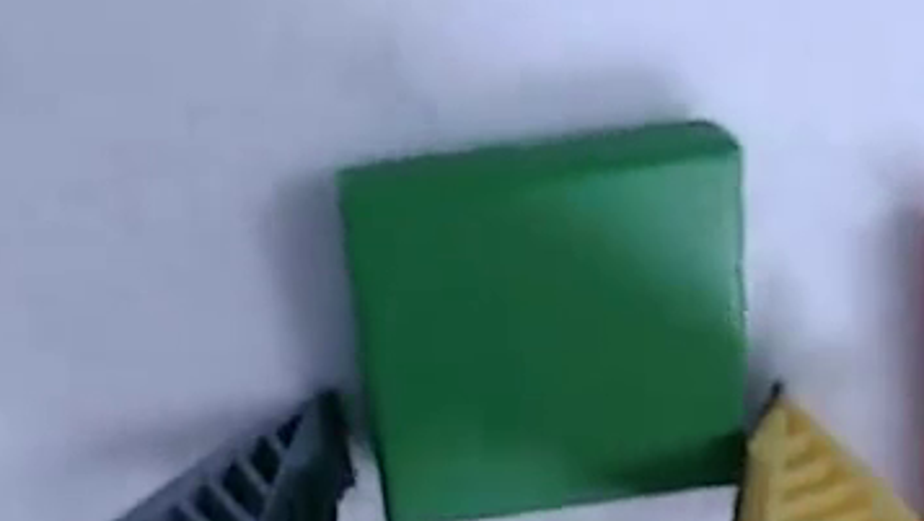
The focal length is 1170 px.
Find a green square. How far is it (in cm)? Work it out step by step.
Location: (547, 286)
Edge pixels: (361, 348), (741, 298)
Size in the image = sqrt((741 - 361)^2 + (348 - 298)^2) = 383 px
Actual size: about 3.5 cm
Depth = focal length * actual size / size in the image = 1170 * 3.5 / 383 = 10.7 cm
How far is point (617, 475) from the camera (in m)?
0.113
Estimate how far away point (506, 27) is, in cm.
10.5
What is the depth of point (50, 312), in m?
0.112
